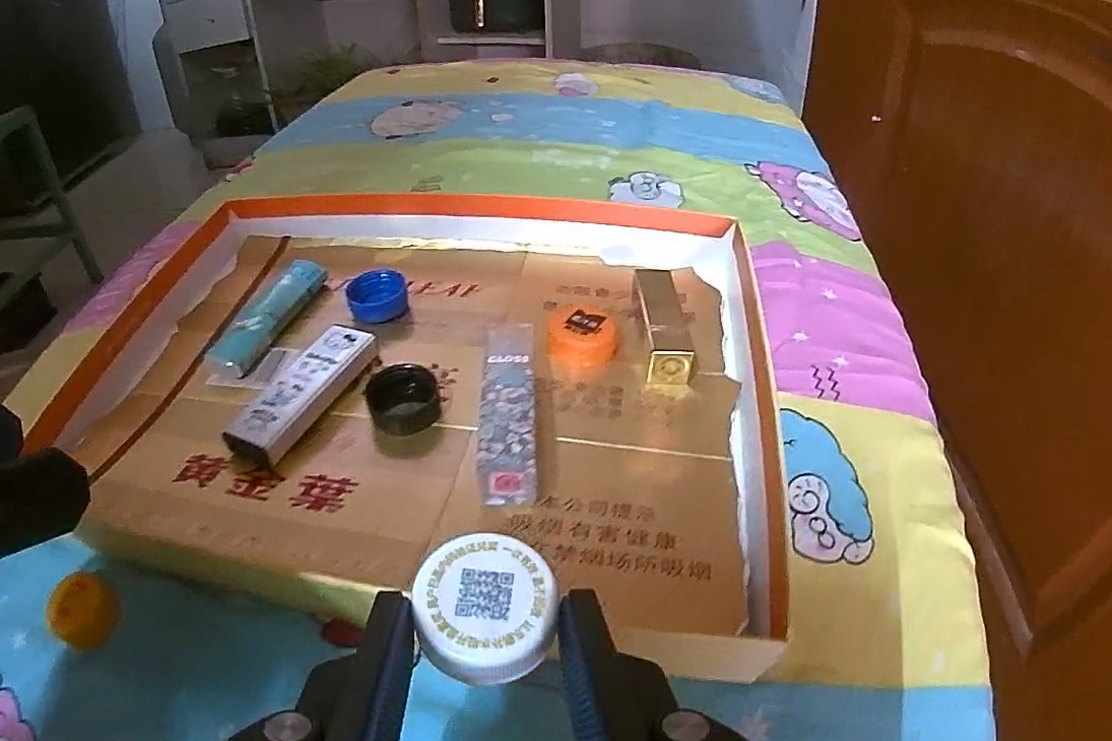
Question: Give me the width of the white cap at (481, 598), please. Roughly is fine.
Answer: about 3 centimeters

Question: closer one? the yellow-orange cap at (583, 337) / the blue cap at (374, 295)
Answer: the yellow-orange cap

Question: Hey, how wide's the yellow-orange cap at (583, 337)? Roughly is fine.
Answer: about 3 centimeters

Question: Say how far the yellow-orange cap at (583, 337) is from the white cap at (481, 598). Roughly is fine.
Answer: about 16 centimeters

